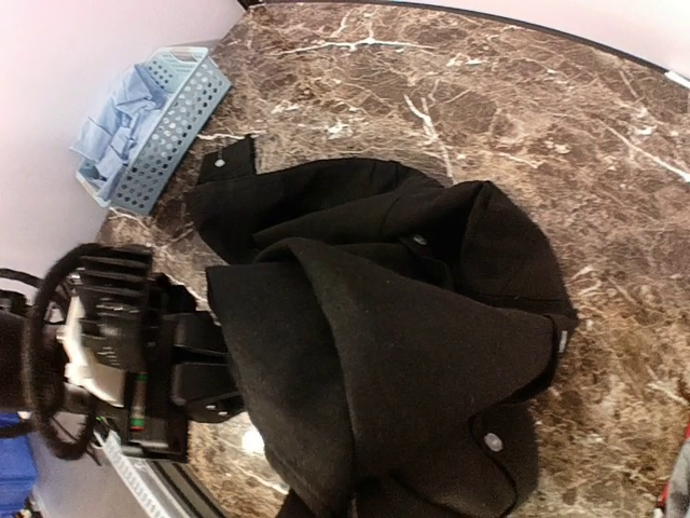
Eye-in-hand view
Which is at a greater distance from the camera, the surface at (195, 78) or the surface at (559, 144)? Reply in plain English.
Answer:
The surface at (195, 78), I'd say.
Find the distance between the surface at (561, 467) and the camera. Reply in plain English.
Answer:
Roughly 24.1 centimeters.
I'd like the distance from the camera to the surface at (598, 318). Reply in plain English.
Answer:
26.5 centimeters from the camera.
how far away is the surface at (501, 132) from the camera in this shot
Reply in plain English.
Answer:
35.0 centimeters or so.
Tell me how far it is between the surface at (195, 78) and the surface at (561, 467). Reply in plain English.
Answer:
About 66.1 centimeters apart.
